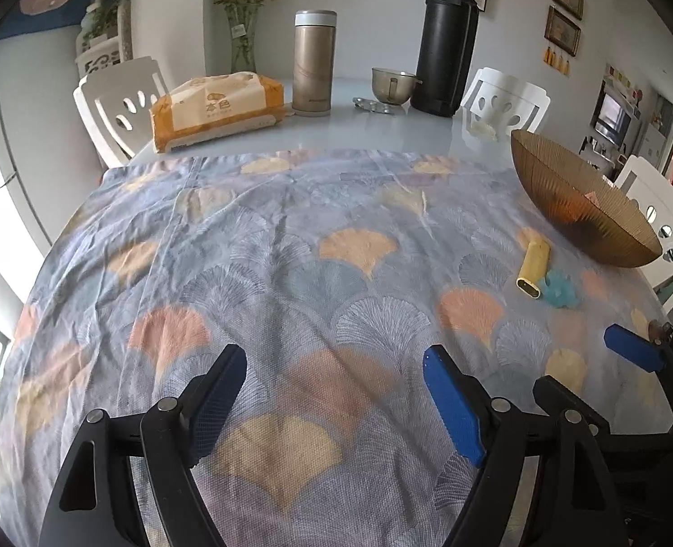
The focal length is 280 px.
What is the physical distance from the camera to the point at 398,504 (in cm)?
8.9

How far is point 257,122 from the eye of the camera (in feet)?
1.126

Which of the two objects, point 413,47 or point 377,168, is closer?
point 377,168

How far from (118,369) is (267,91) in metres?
0.373

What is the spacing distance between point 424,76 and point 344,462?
26.33 inches

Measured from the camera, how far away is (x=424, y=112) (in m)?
0.530

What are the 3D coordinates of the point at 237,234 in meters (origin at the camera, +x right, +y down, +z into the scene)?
(-0.073, -0.029, 0.194)

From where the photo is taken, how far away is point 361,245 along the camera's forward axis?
0.653 ft

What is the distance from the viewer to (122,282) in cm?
15.5

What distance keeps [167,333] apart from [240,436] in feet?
0.240

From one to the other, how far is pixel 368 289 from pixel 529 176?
0.229 meters

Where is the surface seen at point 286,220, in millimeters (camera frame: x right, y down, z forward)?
(-38, -41, 210)

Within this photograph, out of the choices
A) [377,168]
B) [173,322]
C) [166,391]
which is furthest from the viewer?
[377,168]

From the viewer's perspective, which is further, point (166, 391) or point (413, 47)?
point (413, 47)

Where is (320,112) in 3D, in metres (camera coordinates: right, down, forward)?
(-0.027, -0.271, 0.412)

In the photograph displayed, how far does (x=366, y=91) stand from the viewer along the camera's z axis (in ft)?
2.047

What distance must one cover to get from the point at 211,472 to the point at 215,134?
0.378 m

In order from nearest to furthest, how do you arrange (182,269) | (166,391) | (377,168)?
(166,391) < (182,269) < (377,168)

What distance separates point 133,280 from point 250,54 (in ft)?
2.831

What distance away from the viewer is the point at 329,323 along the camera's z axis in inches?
6.06

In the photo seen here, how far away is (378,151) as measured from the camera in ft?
1.032

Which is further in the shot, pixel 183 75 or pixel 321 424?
pixel 183 75

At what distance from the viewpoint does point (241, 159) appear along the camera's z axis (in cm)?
28.1
